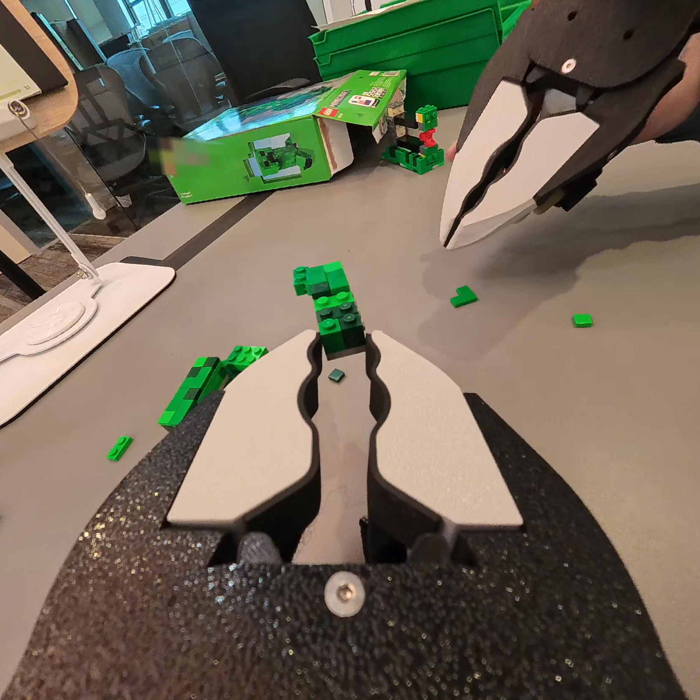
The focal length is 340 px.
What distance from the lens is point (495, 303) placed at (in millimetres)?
231

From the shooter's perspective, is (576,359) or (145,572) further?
(576,359)

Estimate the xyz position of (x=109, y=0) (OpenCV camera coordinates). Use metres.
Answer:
(-3.133, -4.528, 4.422)

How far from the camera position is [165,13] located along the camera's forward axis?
434.3cm

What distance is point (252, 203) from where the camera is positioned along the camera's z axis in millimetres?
479

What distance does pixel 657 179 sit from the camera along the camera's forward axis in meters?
0.28

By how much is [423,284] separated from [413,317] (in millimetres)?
37

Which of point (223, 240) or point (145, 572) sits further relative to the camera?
point (223, 240)

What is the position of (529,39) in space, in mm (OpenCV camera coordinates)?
(96, -167, 189)

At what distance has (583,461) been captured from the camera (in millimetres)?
150

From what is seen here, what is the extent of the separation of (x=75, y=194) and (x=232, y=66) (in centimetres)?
310.2

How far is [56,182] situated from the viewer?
10.248ft

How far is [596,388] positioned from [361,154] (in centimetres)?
46.0

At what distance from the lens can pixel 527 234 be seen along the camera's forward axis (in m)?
0.27

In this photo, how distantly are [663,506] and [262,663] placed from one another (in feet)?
0.53

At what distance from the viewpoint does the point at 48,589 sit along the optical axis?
0.541 ft

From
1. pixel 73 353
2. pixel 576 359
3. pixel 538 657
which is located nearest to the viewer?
pixel 538 657

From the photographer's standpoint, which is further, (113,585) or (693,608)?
(693,608)

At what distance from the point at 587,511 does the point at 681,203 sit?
11.99 inches

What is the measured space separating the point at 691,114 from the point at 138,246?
22.27 inches

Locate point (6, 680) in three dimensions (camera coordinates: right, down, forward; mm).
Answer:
(-151, 145, 140)

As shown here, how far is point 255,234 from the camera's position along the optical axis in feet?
1.32

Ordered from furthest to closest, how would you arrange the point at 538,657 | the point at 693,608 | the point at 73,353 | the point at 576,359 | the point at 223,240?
the point at 223,240 > the point at 73,353 > the point at 576,359 > the point at 693,608 > the point at 538,657
